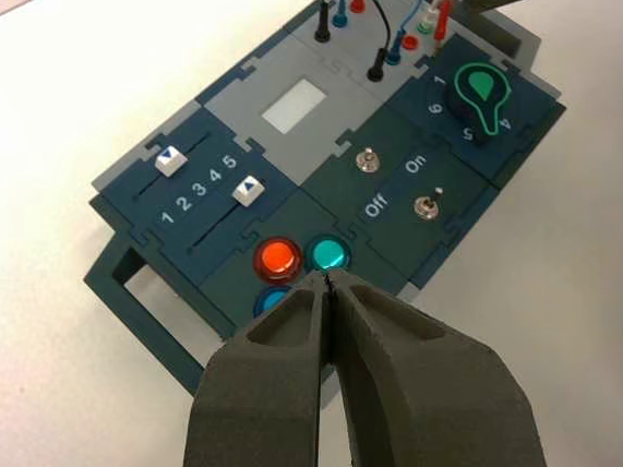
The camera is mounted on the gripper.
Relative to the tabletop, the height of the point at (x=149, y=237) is 3.4 inches.
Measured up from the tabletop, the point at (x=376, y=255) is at 3.4 inches.
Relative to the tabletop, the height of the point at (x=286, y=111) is 3.4 inches.
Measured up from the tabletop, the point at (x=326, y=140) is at 3.4 inches.
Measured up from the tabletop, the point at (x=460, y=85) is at 4.2 inches.
